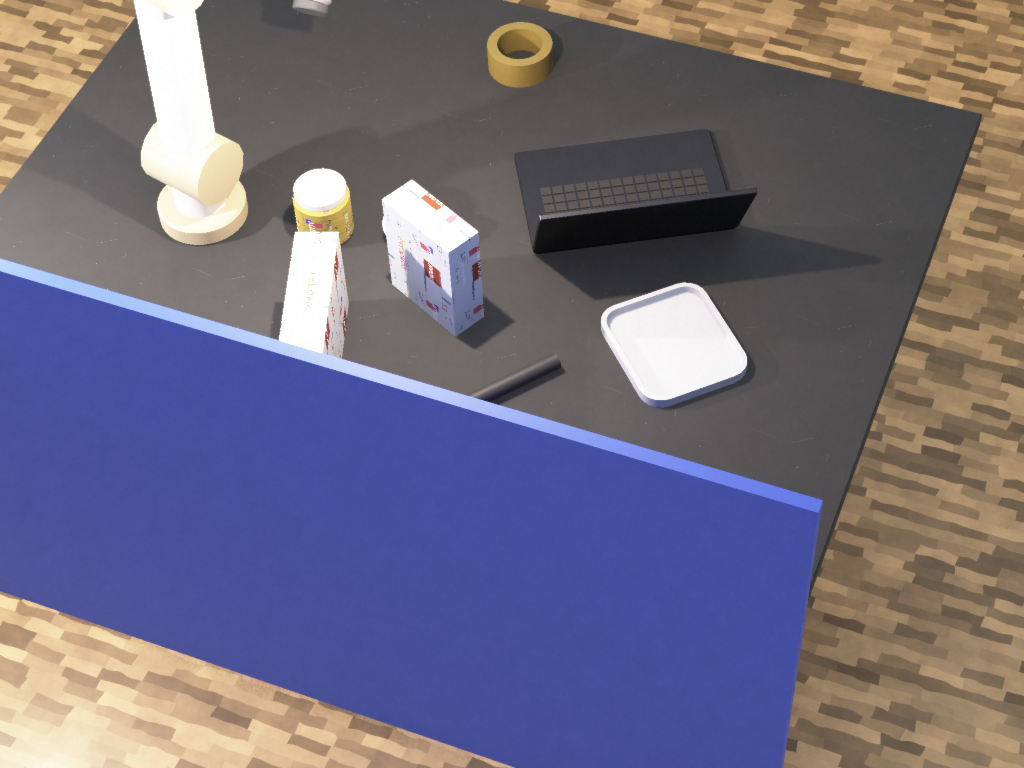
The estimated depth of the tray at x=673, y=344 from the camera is 9.9 feet.
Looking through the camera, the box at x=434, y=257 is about 9.6 feet away.
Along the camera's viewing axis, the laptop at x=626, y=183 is 10.5 feet out.
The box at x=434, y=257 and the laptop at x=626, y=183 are 1.4 feet apart.
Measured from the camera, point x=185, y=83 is 9.7 feet away.
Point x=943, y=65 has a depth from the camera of 14.1 feet.
